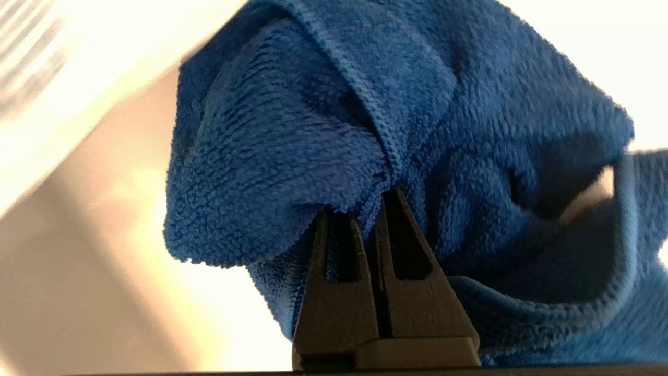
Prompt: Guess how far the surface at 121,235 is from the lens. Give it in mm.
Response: Roughly 170 millimeters

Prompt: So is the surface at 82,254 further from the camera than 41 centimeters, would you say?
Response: No

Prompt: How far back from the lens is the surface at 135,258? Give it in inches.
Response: Roughly 6.8 inches

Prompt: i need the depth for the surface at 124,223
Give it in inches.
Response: Roughly 6.6 inches

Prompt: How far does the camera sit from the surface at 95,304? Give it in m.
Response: Roughly 0.175 meters

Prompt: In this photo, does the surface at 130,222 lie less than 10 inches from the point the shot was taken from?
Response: Yes

